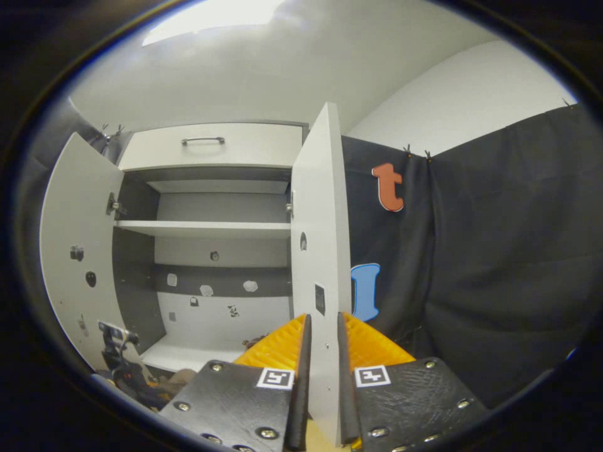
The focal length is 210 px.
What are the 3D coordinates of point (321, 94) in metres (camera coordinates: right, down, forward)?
(0.155, -1.510, 1.645)

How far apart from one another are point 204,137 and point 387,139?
168.6 centimetres

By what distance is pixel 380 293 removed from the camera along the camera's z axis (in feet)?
2.525

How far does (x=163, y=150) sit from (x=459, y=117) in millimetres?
1590

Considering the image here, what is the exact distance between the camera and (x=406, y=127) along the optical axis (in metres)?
1.366

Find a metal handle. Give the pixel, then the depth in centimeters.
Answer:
(204, 138), 42.0 centimeters

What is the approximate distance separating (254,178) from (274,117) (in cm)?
193.1

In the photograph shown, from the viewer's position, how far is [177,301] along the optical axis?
60.0 centimetres

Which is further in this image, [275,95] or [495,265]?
[275,95]

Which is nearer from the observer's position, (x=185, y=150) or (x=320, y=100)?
(x=185, y=150)

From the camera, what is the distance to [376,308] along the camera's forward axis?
29.55 inches

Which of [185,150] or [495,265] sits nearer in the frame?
[185,150]

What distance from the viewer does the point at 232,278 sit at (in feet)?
2.200

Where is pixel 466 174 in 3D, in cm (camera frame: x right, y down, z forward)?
(85.8, -32.3, 77.8)

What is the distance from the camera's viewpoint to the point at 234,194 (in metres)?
0.719

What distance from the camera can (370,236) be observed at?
806 millimetres

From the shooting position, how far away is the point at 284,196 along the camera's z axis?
0.776 metres

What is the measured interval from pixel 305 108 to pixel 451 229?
6.392 feet
